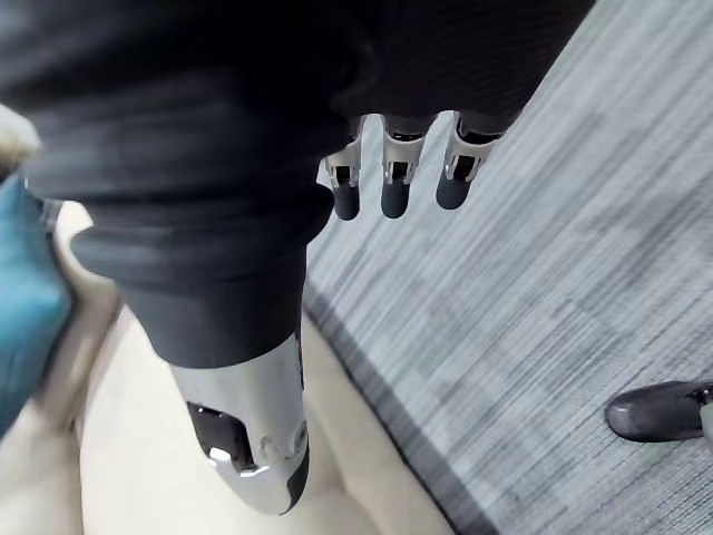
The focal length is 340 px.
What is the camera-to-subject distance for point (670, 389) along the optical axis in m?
0.423

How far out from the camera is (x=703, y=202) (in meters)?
0.445

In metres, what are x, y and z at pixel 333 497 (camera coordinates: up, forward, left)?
(-0.321, 0.499, 0.020)

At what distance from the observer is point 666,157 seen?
1.575ft

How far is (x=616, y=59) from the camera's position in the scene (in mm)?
551

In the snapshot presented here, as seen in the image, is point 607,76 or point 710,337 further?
point 607,76

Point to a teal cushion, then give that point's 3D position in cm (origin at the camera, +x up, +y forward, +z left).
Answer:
(26, 301), at (-3.9, 63.4, 61.0)

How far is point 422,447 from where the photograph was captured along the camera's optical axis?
613 millimetres

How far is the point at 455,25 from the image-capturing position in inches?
2.40

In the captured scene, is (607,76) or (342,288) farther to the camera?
(342,288)

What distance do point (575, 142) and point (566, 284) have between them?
245mm

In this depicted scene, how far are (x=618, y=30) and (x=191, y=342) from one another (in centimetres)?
82.2

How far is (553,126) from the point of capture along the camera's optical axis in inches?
23.45

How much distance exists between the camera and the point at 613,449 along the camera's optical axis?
0.453 metres

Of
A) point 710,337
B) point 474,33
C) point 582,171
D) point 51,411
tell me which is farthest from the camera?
point 51,411

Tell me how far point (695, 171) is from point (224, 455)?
66.5 cm

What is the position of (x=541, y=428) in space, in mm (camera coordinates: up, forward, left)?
(-225, 514, -297)

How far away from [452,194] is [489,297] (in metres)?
0.487
